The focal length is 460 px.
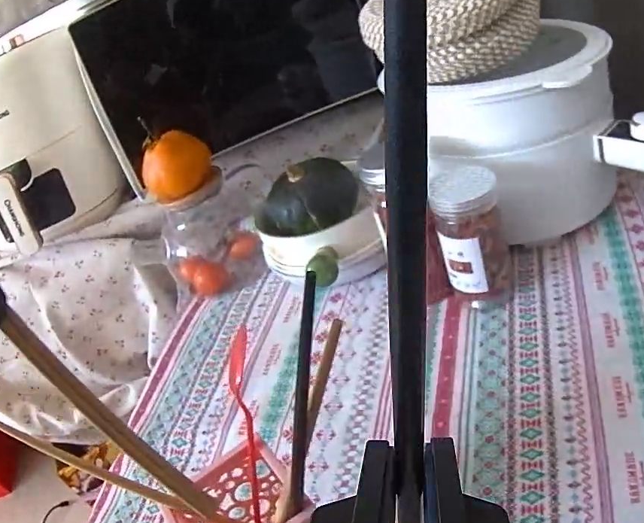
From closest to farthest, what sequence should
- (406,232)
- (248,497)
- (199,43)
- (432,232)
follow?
(406,232)
(248,497)
(432,232)
(199,43)

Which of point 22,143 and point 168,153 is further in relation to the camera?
point 22,143

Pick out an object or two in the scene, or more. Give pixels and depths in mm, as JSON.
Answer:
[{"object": "black chopstick", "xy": [408, 174], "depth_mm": 84}]

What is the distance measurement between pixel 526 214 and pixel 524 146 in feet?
0.24

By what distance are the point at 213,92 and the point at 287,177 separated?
17.8 centimetres

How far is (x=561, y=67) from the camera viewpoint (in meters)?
0.43

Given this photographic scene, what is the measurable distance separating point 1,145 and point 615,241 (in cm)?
78.0

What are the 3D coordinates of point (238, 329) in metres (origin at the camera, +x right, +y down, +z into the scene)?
(-0.092, 0.072, 0.600)

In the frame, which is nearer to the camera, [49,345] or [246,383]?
[246,383]

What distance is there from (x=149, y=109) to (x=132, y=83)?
0.137ft

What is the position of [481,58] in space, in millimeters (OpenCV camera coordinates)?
(132, -178, 444)

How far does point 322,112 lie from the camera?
28.68 inches

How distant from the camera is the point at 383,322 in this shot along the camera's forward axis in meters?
0.53

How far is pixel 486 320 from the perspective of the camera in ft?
1.57

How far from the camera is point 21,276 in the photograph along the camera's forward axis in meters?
0.74

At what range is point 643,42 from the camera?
1.826 feet

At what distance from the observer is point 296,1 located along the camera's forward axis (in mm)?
644

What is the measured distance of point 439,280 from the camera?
0.51 metres
